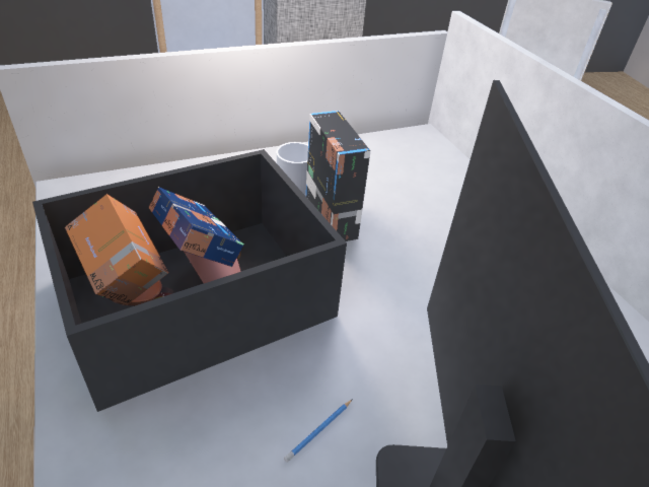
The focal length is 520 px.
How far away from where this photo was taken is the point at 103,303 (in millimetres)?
887

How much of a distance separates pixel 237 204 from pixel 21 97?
0.498 m

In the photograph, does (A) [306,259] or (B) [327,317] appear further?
(B) [327,317]

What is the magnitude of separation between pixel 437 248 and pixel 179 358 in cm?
55.9

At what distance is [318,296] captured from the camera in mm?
840

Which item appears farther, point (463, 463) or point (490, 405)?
point (463, 463)

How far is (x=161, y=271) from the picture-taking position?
2.425 feet

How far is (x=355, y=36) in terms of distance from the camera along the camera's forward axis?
2237mm

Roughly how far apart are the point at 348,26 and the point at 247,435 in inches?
74.86

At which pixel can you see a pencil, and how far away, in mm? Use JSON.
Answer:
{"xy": [316, 431], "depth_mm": 730}

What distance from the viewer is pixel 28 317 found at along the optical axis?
178.7cm

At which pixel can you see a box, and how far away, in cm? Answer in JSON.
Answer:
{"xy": [195, 228], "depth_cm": 71.2}

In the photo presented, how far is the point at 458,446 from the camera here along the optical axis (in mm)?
518

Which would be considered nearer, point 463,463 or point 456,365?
point 463,463

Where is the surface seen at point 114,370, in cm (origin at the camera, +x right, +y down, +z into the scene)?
(-28.6, 17.3, 70.5)

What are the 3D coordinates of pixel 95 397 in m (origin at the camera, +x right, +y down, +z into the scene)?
(-0.317, 0.213, 0.718)

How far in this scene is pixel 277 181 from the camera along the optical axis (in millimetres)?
937

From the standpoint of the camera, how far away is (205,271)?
34.57 inches

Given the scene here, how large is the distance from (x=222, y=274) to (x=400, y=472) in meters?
0.413
